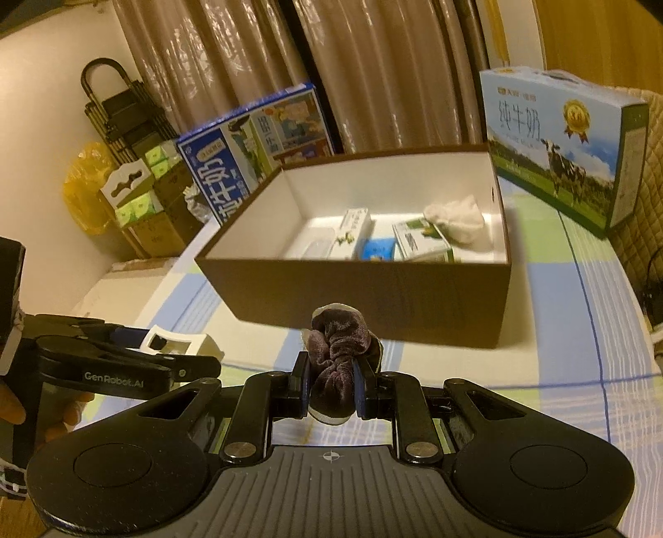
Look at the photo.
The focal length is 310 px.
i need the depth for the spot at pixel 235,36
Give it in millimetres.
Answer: 1107 mm
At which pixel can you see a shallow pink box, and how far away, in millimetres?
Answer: No shallow pink box in view, so I can't say.
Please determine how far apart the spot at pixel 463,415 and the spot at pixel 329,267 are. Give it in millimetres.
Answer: 213 mm
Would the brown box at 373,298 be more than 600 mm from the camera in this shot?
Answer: No
